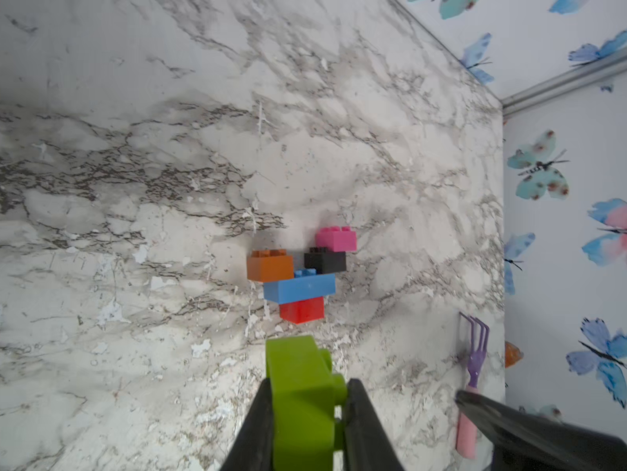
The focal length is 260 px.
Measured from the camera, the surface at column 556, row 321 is 584 mm away.
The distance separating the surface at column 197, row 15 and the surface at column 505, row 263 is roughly 762 mm.
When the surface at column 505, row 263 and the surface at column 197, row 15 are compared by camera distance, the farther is the surface at column 505, row 263.
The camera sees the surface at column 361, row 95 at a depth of 347 mm.
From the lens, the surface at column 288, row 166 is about 275 mm away.
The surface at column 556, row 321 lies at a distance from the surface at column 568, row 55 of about 502 mm.
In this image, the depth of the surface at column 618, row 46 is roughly 510 mm.
